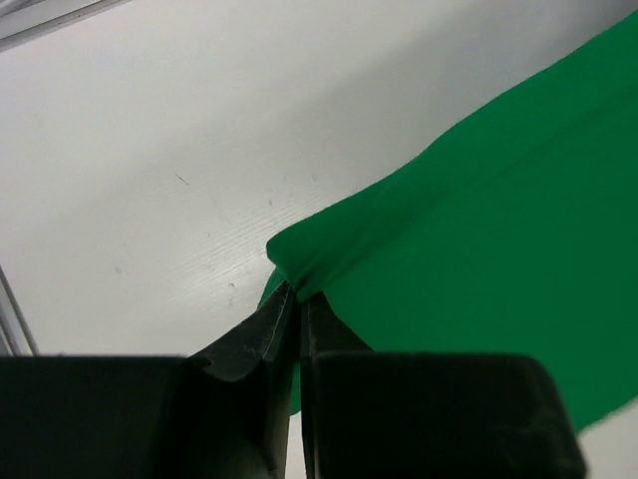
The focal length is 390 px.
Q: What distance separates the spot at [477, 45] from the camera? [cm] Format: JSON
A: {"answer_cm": 41.2}
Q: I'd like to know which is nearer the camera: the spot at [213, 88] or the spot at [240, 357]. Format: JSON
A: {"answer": "spot at [240, 357]"}
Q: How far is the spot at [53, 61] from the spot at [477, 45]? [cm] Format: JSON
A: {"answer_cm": 44.1}
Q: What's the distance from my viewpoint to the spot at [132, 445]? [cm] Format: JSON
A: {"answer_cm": 3.0}
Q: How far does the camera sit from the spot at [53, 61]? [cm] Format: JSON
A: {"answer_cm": 39.2}
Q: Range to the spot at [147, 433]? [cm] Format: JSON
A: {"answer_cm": 3.0}
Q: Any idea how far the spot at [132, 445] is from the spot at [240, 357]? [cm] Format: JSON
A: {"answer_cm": 4.8}
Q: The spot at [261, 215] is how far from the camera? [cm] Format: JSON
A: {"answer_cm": 39.2}
